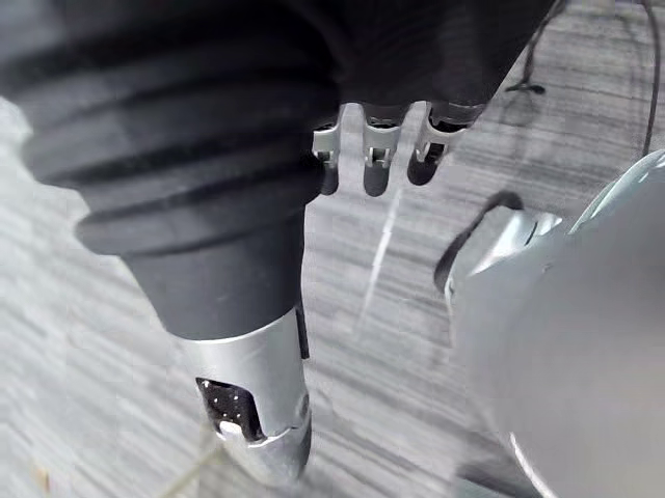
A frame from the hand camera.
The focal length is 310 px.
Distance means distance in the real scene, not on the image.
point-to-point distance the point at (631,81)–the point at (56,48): 69.6cm
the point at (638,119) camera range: 46.7cm
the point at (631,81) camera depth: 46.3cm
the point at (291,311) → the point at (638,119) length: 66.3cm
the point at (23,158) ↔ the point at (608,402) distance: 16.6cm
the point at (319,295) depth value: 74.0cm
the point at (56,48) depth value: 3.9cm
